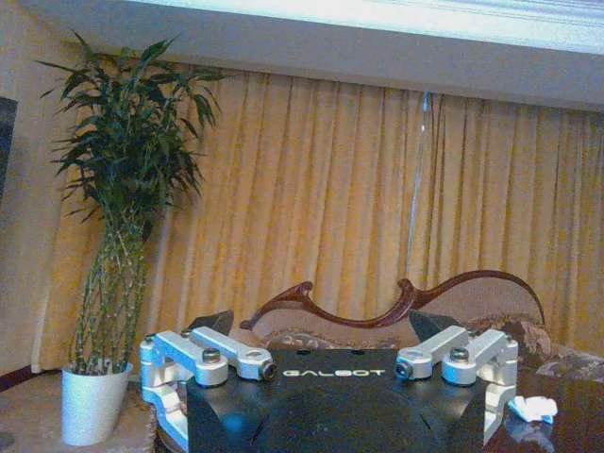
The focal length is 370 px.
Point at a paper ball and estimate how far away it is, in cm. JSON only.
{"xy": [533, 409], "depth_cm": 59.2}
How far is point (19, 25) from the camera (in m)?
2.095
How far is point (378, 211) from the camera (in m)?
2.625
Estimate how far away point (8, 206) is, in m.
2.172
